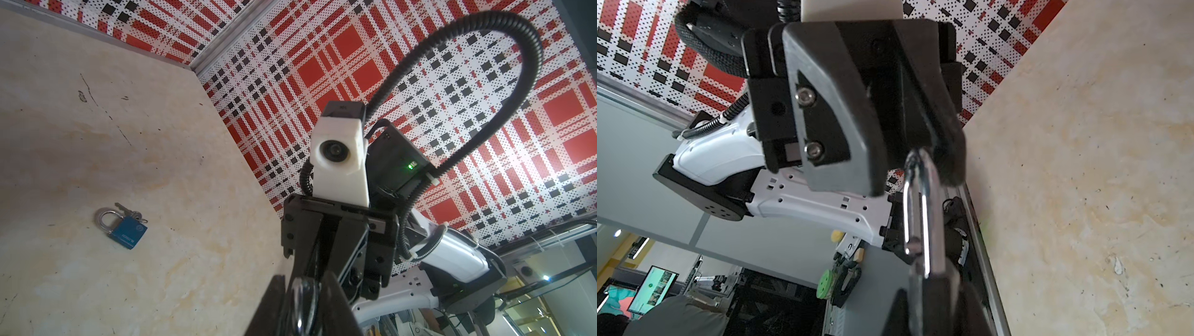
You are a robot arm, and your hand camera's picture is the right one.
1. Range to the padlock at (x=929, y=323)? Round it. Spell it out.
seven centimetres
